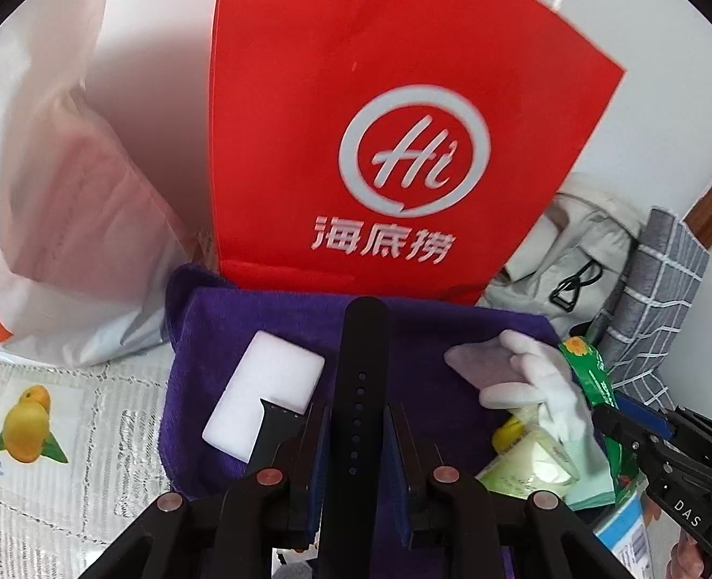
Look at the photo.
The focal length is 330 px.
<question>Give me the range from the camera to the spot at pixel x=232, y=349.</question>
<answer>The spot at pixel x=232, y=349 sits about 0.204 meters away.</answer>
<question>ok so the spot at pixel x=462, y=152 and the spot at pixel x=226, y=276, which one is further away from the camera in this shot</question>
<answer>The spot at pixel x=226, y=276.</answer>
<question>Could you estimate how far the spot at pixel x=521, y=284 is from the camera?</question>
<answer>Its depth is about 0.297 meters.</answer>
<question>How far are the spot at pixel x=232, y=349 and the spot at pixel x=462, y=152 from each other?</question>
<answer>About 0.188 meters apart.</answer>
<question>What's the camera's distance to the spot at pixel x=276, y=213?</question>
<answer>The camera is 0.194 meters from the spot at pixel x=276, y=213.</answer>
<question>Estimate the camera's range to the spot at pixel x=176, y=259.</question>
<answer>I'd estimate 0.210 meters.</answer>
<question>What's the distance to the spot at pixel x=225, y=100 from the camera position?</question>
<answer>Around 0.134 meters.</answer>
